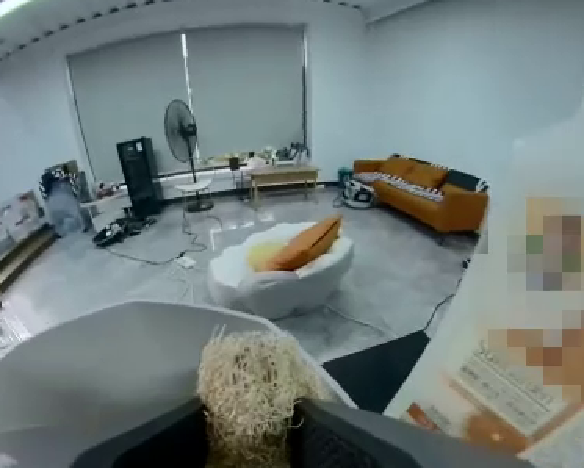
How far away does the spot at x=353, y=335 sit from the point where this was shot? Looks like 117.5cm.
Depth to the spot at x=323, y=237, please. It's 119.1cm away.
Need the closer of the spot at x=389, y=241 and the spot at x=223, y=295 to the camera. The spot at x=223, y=295 is closer.
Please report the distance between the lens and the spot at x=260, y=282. Roughly 104.3cm from the viewpoint.
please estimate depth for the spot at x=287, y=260 Maybe 107.7cm.
